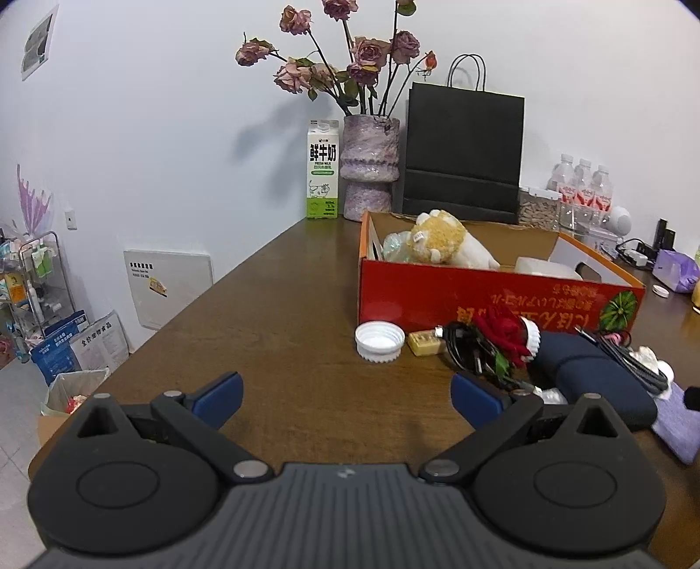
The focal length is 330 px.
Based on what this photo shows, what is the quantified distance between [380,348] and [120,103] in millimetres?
1230

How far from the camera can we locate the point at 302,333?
0.304 metres

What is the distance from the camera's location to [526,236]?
1.531 ft

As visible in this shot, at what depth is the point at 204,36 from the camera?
0.684 meters

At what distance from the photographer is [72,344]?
0.937 m

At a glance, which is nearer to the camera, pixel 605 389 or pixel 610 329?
pixel 605 389

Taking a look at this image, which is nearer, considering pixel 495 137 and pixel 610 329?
pixel 610 329

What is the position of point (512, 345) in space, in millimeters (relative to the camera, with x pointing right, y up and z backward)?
(128, -40, -229)

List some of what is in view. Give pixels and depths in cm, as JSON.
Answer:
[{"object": "white lid", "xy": [379, 342], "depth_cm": 26.6}, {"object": "red cardboard box", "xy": [481, 298], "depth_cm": 27.4}, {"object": "small yellow block", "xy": [427, 342], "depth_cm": 27.3}, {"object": "black paper bag", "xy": [464, 153], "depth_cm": 62.6}, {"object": "milk carton", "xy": [323, 169], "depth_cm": 71.0}, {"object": "yellow plush toy", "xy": [442, 239], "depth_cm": 37.2}]

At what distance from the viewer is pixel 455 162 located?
0.638 m

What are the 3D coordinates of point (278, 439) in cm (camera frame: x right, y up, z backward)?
(-4.4, -9.2, -18.9)

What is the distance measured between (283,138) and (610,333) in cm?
82.9

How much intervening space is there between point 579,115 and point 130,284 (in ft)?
5.258

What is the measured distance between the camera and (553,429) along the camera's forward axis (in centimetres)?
8.0

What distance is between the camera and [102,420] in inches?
2.86

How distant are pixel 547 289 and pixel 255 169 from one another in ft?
2.627

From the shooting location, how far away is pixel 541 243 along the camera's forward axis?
46.9cm

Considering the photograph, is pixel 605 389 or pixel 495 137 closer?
pixel 605 389
